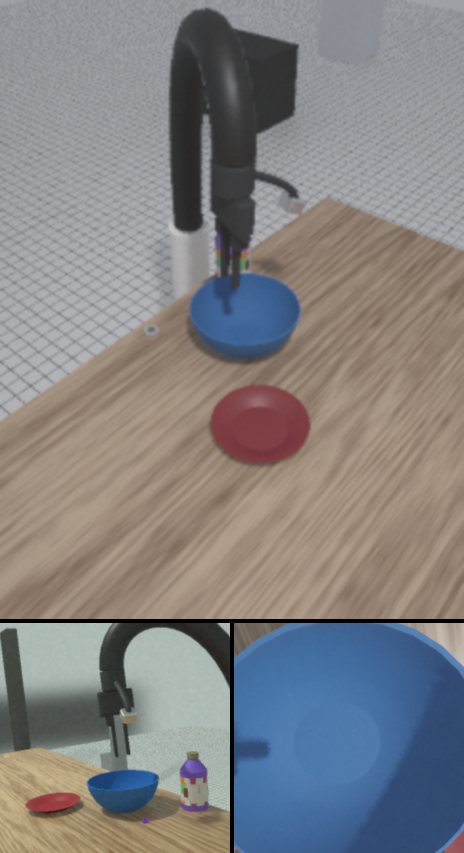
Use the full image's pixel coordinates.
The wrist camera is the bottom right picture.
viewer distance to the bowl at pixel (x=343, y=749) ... 254 millimeters
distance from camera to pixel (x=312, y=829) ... 247 millimeters
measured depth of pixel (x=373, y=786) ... 263 millimeters
